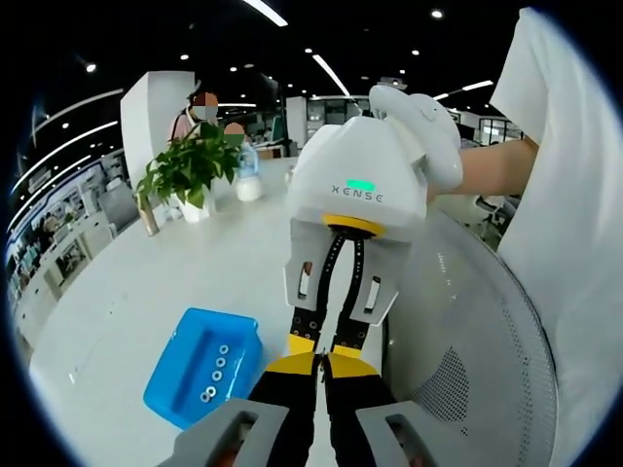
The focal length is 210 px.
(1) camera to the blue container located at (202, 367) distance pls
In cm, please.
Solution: ~22.7 cm
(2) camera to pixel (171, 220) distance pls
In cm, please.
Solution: ~67.5 cm
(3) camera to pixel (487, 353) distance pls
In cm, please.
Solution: ~14.6 cm
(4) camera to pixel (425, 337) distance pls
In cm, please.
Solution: ~24.6 cm
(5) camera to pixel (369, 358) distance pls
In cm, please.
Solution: ~24.9 cm
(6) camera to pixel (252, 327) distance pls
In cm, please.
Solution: ~24.3 cm
